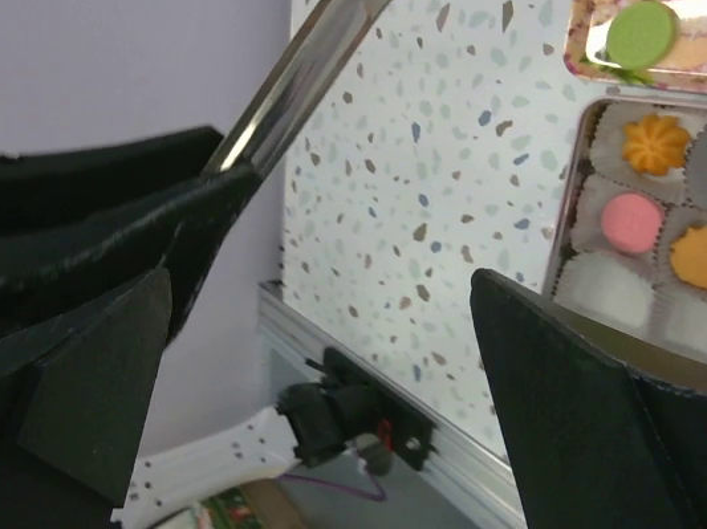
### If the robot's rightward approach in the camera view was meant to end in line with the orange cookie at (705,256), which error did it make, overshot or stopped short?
stopped short

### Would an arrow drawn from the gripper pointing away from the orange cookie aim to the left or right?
left

